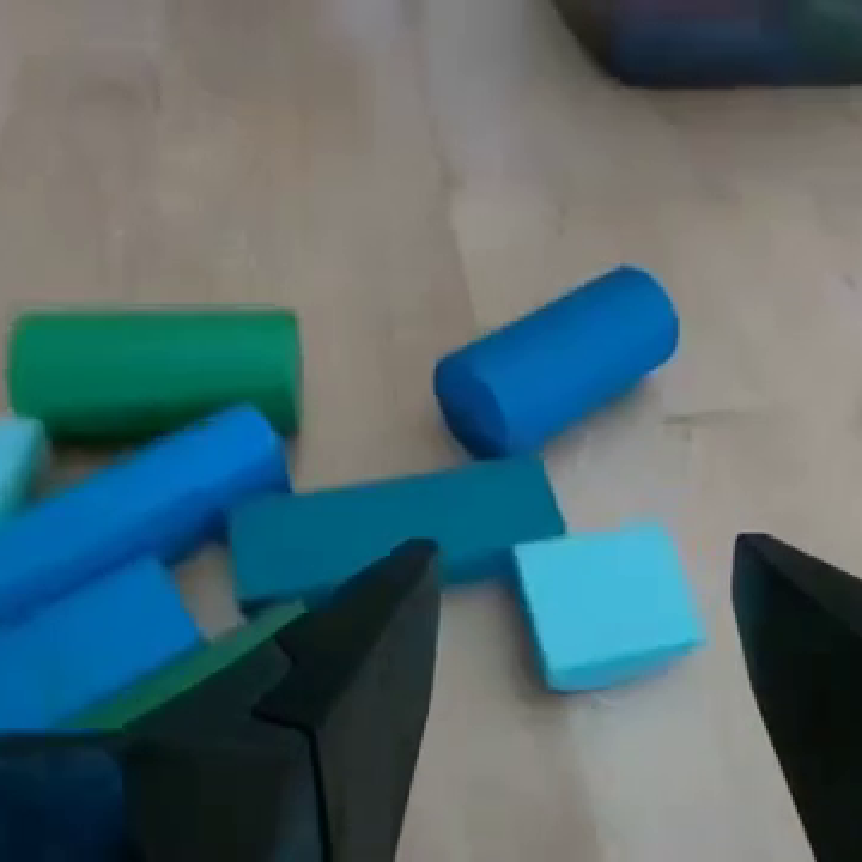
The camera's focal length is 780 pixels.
**Measured horizontally, which is nearer the left border of the photo: the light blue block at (614, 621) or the green cylinder at (118, 374)?**
the green cylinder

**If the light blue block at (614, 621) were spun around to face directly toward the green cylinder at (118, 374), which side of the picture would it be facing, right or left?**
left

**Which is safer from a crop that removes the bottom part of the photo, the green cylinder at (118, 374) or the light blue block at (614, 621)?**
the green cylinder

**Which way, right or left, should you tell someone standing in front of the camera and facing it to turn so the blue cylinder at (561, 360) is straight ahead?**
left

